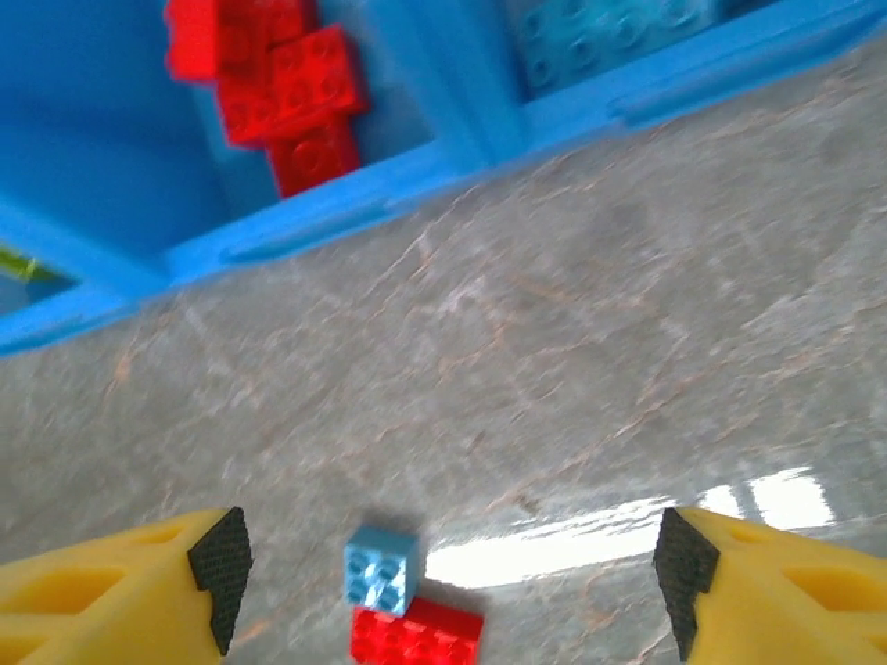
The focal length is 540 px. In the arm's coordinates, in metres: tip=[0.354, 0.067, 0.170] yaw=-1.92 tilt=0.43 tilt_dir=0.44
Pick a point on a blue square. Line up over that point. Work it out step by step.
Blue square: pixel (380, 557)
Going straight down, the gripper lands at: (558, 356)
Offset right in the image ≈ -0.079 m
Offset up in the image ≈ -0.099 m
Image right, in the arm's axes = (cos(yaw), sin(yaw)) = (cos(-1.92), sin(-1.92)) = (-0.342, -0.940)
Image up, in the arm's axes = (-sin(yaw), cos(yaw)) = (0.940, -0.342)
Move = offset right × image right + offset up × image up = -0.079 × (-0.342, -0.940) + (-0.099) × (0.940, -0.342) = (-0.066, 0.108) m
Target = tip + move = (0.354, 0.067) + (-0.066, 0.108) = (0.288, 0.175) m
Distance to move = √((-0.066)² + 0.108²) = 0.127 m
Lined up before the move (within 0.02 m)? 0.127 ≥ 0.02, so no
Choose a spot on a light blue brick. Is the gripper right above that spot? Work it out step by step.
Light blue brick: pixel (574, 40)
Going straight down, the gripper lands at: (558, 356)
Offset right in the image ≈ 0.007 m
Offset up in the image ≈ 0.119 m
Image right, in the arm's axes = (cos(yaw), sin(yaw)) = (cos(-1.92), sin(-1.92)) = (-0.342, -0.940)
Image up, in the arm's axes = (-sin(yaw), cos(yaw)) = (0.940, -0.342)
Move = offset right × image right + offset up × image up = 0.007 × (-0.342, -0.940) + 0.119 × (0.940, -0.342) = (0.109, -0.047) m
Target = tip + move = (0.354, 0.067) + (0.109, -0.047) = (0.463, 0.020) m
Distance to move = √(0.109² + (-0.047)²) = 0.119 m
Lined up (within 0.02 m)? 0.119 ≥ 0.02, so no
